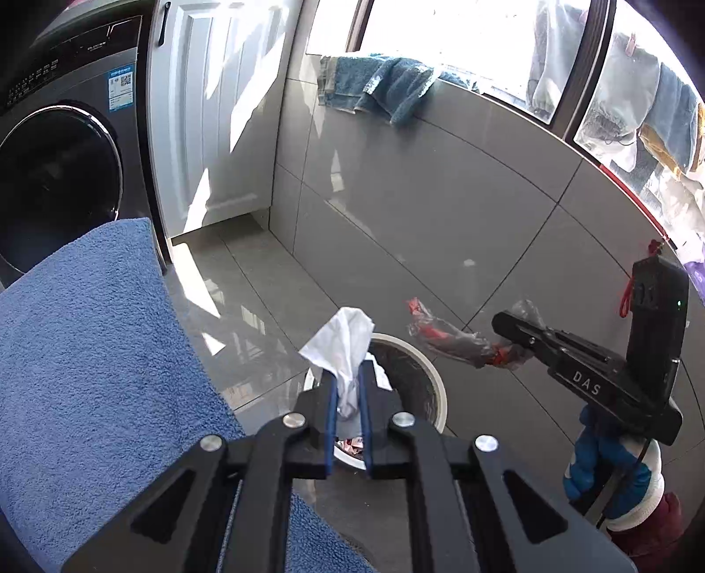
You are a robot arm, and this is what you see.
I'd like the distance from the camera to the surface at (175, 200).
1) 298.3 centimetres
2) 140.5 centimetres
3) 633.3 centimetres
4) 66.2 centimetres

4

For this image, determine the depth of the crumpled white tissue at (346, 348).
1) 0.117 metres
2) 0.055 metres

1

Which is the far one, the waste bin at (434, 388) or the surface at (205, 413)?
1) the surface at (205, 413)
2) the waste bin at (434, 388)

2

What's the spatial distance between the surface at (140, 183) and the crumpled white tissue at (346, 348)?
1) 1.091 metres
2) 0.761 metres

2

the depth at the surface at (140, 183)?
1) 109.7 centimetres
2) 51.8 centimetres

2

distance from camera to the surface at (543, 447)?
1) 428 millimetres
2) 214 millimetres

1

